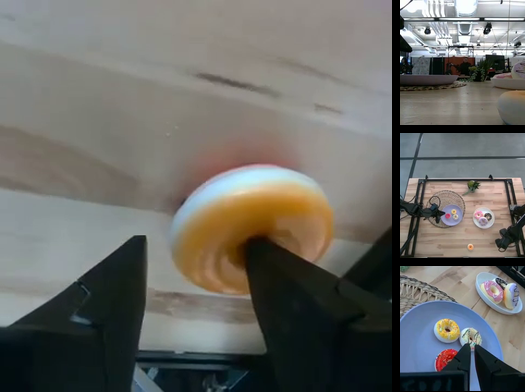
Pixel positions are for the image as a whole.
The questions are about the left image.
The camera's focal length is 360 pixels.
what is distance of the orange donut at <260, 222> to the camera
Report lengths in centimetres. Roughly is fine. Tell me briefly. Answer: The camera is 10 cm from the orange donut at <260, 222>.
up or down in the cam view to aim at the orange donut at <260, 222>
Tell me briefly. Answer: Move up in the image.
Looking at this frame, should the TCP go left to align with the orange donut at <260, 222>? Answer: nope
